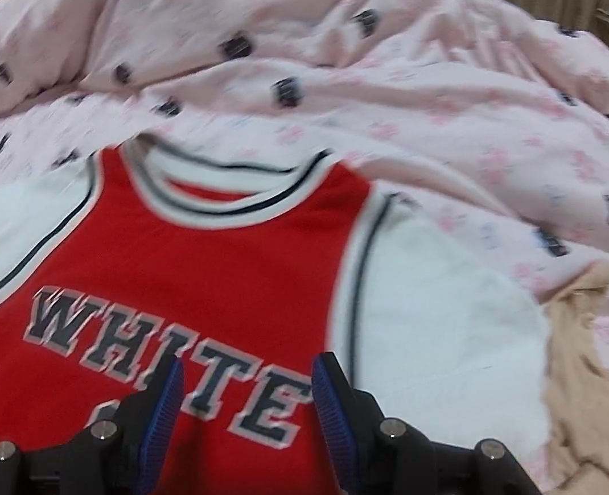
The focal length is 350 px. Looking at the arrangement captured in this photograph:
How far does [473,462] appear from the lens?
7.0 centimetres

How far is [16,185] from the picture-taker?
0.248 metres

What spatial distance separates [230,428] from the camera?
145mm

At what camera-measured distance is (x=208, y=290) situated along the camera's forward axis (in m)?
0.191

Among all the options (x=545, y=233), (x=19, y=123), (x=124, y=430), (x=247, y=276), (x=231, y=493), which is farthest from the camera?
(x=19, y=123)

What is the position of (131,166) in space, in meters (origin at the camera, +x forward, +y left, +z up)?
(0.230, 0.124, 0.062)

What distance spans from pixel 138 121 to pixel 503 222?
1.018 ft

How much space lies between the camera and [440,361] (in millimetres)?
181

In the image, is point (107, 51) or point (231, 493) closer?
point (231, 493)

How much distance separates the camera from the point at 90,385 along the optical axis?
0.145m

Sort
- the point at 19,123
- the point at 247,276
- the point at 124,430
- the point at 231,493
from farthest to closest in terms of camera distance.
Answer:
the point at 19,123 → the point at 247,276 → the point at 231,493 → the point at 124,430

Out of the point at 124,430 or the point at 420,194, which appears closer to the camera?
the point at 124,430

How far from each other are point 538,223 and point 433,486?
0.805 feet

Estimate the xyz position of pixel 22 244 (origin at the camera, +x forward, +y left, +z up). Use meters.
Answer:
(0.194, 0.201, 0.006)

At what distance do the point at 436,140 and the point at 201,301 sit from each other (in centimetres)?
20.5

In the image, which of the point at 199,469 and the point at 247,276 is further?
the point at 247,276

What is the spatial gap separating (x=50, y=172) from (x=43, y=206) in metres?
0.049

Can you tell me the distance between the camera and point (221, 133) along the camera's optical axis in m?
0.259

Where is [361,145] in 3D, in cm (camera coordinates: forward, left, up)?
(23.9, -4.1, 7.1)

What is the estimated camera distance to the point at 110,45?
307 mm

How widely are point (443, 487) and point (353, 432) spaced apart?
2.9 cm

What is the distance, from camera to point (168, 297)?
0.185 metres

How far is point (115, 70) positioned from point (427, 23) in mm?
342
